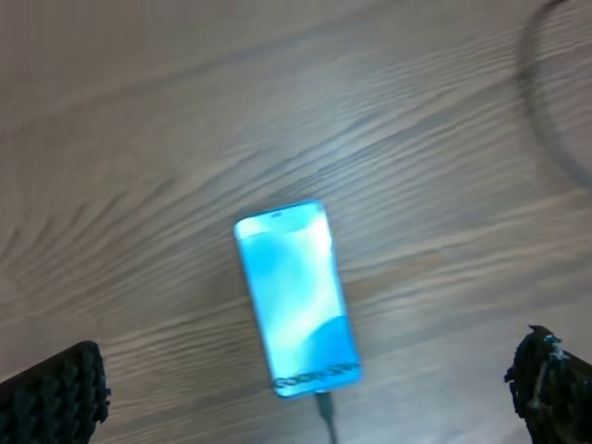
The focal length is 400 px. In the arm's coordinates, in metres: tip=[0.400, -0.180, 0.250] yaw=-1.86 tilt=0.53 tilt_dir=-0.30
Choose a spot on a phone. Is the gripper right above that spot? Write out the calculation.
Phone: pixel (286, 244)
Where the gripper would land: (296, 283)
Gap right in the image ~ -0.008 m
Gap up in the image ~ 0.032 m
Image right, in the arm's axes = (cos(yaw), sin(yaw)) = (cos(-1.86), sin(-1.86)) = (-0.285, -0.958)
Image up, in the arm's axes = (-sin(yaw), cos(yaw)) = (0.958, -0.285)
Move = gap right * image right + gap up * image up = -0.008 * (-0.285, -0.958) + 0.032 * (0.958, -0.285) = (0.033, -0.001) m
New position = tip + move = (0.400, -0.180) + (0.033, -0.001) = (0.433, -0.181) m
Length of the move = sqrt(0.033**2 + (-0.001)**2) = 0.033 m
Lined up (within 0.02 m)? 0.033 >= 0.02, so no
